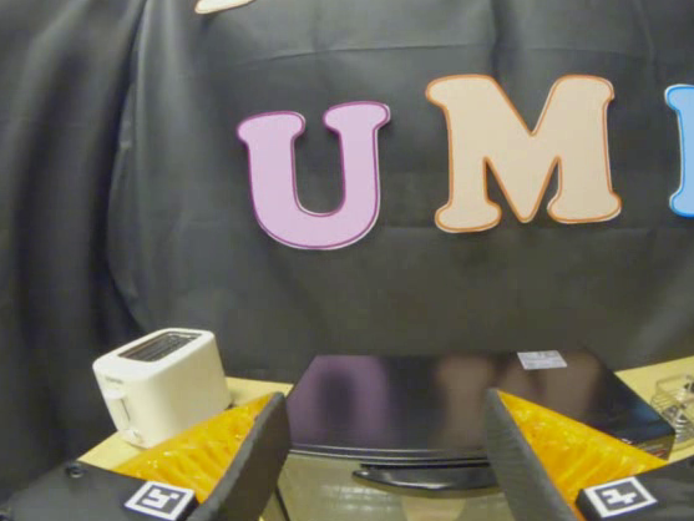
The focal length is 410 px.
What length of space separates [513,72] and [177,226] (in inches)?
29.36

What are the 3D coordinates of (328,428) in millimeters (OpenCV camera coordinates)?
(-19, 156, 307)

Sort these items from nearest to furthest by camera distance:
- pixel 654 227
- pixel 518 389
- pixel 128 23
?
pixel 518 389 < pixel 654 227 < pixel 128 23

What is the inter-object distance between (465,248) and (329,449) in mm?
503

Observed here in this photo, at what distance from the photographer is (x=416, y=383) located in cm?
37.9

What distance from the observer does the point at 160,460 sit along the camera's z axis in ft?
0.30

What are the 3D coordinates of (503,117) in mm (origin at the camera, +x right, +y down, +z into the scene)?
(268, -284, 630)

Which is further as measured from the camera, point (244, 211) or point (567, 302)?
point (244, 211)

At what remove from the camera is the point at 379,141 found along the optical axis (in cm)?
69.3

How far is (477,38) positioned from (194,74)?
23.31 inches

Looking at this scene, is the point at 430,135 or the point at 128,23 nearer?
the point at 430,135

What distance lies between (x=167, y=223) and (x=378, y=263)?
457mm

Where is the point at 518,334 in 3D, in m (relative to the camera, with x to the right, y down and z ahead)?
(0.311, 0.161, 0.691)

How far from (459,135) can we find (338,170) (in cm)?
22.7

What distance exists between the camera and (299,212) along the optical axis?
2.461 ft

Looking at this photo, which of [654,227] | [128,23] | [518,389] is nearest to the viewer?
[518,389]

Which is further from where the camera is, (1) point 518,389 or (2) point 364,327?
(2) point 364,327

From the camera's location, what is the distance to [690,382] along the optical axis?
43.0 centimetres

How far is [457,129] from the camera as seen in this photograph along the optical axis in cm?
65.2

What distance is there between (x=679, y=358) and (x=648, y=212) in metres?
0.38

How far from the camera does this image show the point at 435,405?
1.083 ft

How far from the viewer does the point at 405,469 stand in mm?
254

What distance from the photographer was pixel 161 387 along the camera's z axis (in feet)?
1.59
